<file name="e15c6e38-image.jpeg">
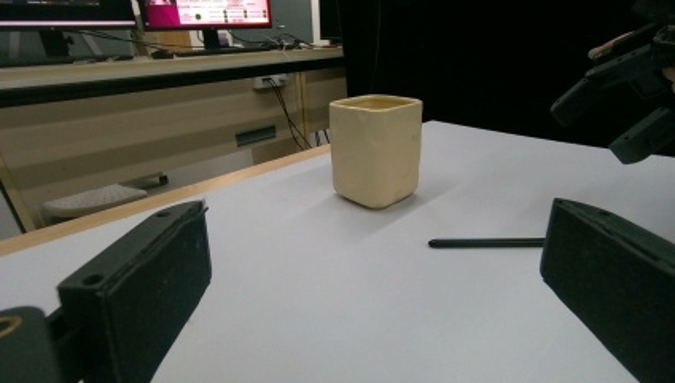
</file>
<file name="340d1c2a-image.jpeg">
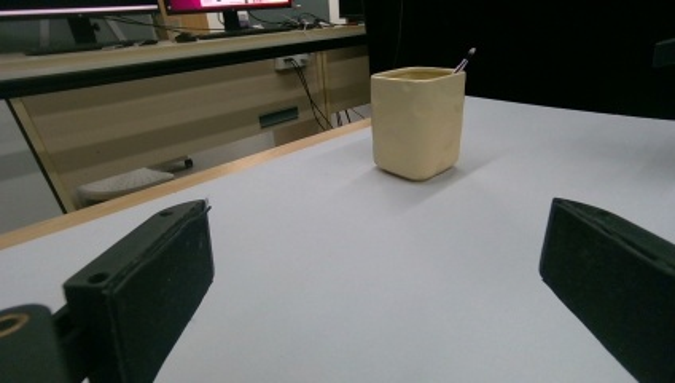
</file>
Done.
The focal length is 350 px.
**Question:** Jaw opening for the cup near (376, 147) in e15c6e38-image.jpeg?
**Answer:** Approx. 9.6 cm

